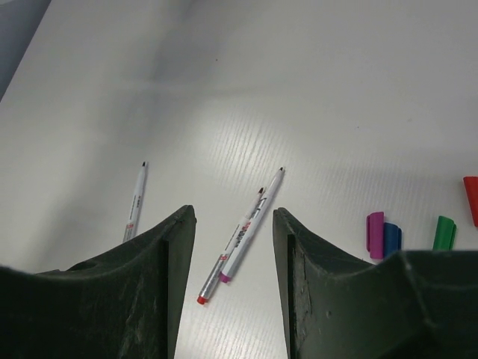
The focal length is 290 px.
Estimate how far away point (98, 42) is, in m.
0.490
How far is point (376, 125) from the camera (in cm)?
29.3
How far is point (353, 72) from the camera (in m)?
0.316
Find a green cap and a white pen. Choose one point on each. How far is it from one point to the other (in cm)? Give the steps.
Green cap: pixel (445, 233), depth ≈ 24.0 cm
White pen: pixel (228, 272), depth ≈ 29.4 cm
Offset in the image plane ≈ 18.9 cm
Depth offset = 29.4 - 24.0 = 5.4 cm
Straight-line distance = sqrt(offset in the image plane^2 + depth offset^2) = sqrt(18.9^2 + 5.4^2) = 19.7 cm
